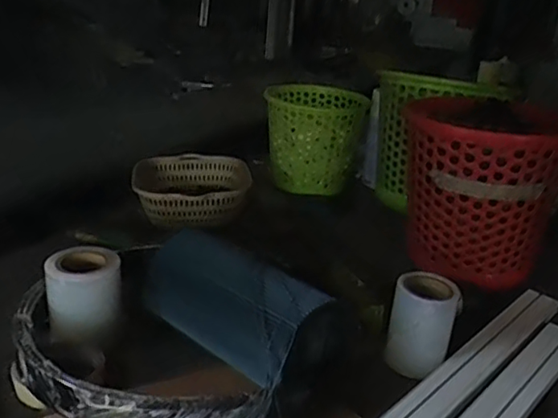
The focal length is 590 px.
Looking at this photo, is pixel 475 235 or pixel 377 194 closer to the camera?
pixel 475 235

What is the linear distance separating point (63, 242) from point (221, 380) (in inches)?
18.20

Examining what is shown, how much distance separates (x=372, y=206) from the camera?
3.937 ft

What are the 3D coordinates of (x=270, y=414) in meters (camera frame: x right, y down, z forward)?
(-0.008, 0.193, 0.557)

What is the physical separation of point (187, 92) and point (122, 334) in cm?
201.7

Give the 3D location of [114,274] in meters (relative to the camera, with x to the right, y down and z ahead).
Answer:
(-0.193, 0.077, 0.698)

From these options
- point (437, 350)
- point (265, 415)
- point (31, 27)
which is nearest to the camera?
point (265, 415)

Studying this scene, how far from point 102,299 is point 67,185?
1.65 m

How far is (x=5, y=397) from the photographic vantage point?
605 mm

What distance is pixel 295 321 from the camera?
59.9 centimetres

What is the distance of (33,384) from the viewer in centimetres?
57.0

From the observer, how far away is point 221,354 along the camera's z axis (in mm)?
647

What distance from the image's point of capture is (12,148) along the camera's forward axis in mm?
2060

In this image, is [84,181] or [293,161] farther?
[84,181]

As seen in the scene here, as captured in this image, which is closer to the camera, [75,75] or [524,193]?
[524,193]

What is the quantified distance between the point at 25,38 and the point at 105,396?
1.82 m

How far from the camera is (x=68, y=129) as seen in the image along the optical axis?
2.20 meters

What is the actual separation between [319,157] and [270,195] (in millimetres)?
129

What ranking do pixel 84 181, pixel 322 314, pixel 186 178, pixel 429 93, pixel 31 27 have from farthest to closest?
pixel 84 181, pixel 31 27, pixel 186 178, pixel 429 93, pixel 322 314

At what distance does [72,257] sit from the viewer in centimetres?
69.7

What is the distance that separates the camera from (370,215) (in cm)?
118.8

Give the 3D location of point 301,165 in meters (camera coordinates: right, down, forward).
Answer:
(0.047, -0.088, 1.209)

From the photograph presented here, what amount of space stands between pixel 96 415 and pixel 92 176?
186.9 centimetres
